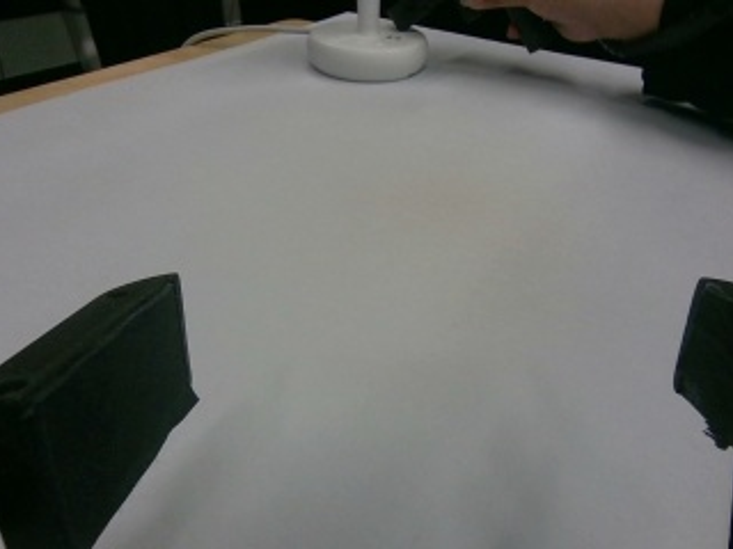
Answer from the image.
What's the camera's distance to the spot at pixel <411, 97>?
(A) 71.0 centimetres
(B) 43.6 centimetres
B
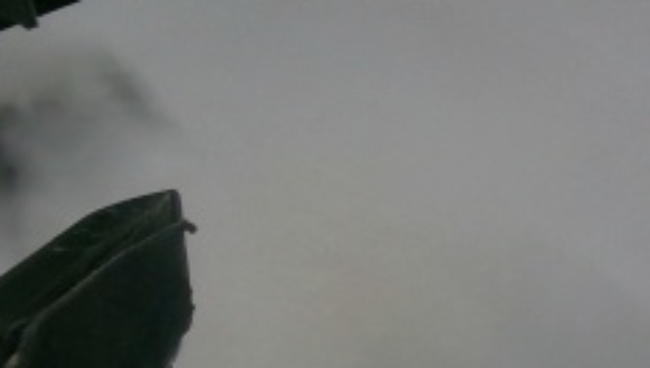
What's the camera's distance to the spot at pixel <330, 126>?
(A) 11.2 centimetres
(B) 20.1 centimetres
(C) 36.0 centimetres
C
